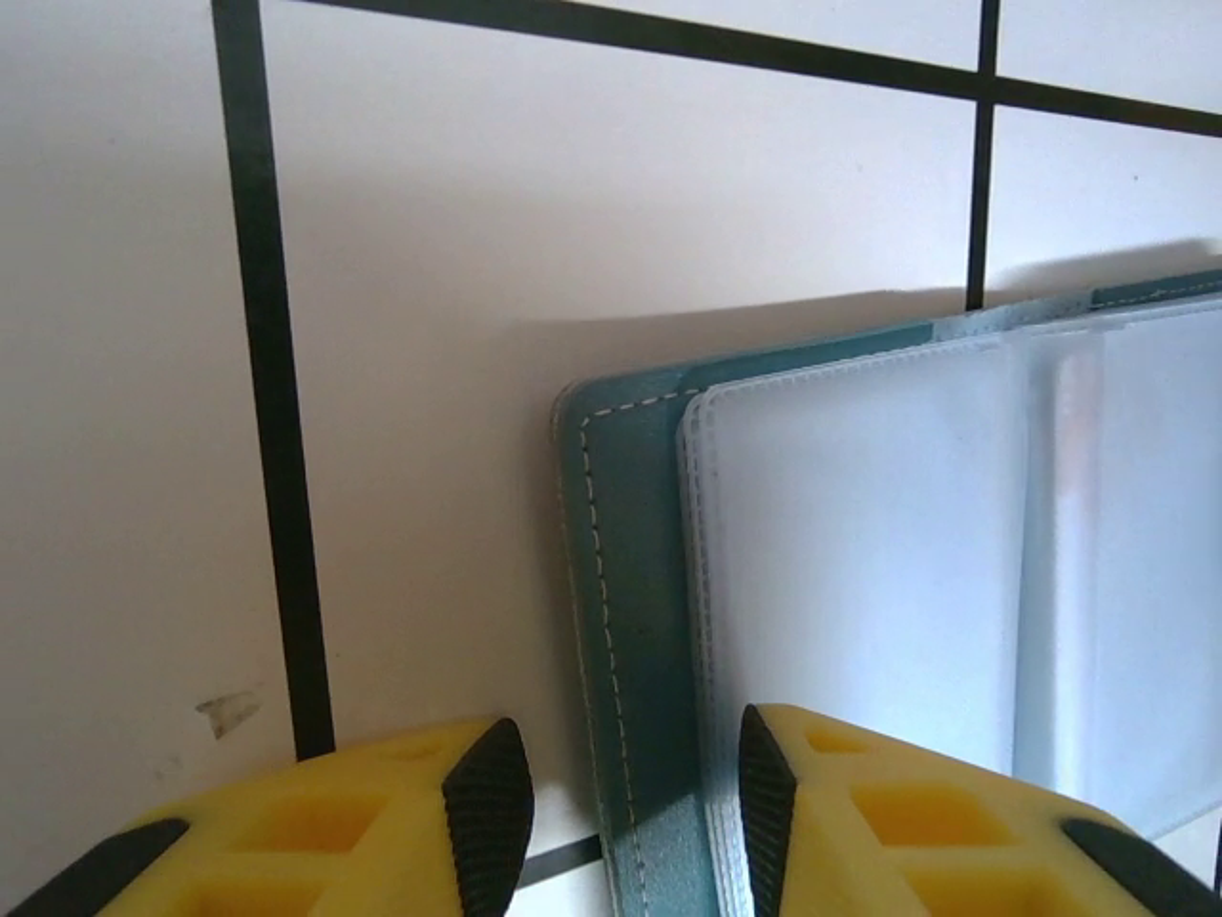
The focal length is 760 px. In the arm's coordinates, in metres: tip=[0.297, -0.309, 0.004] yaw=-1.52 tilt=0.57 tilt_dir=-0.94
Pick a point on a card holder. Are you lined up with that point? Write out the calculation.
Card holder: at (860, 574)
Where the gripper would land: (619, 738)
Error right in the image ≈ 0.035 m
Error up in the image ≈ 0.016 m
Image right, in the arm's axes = (cos(yaw), sin(yaw)) = (cos(-1.52), sin(-1.52)) = (0.051, -0.999)
Image up, in the arm's axes = (-sin(yaw), cos(yaw)) = (0.999, 0.051)
Move = error right · image right + error up · image up = 0.035 · (0.051, -0.999) + 0.016 · (0.999, 0.051) = (0.018, -0.034) m
Target = tip + move = (0.297, -0.309) + (0.018, -0.034) = (0.315, -0.343) m
Distance to move = √(0.018² + (-0.034)²) = 0.038 m
Lined up (within 0.02 m)? 0.038 ≥ 0.02, so no
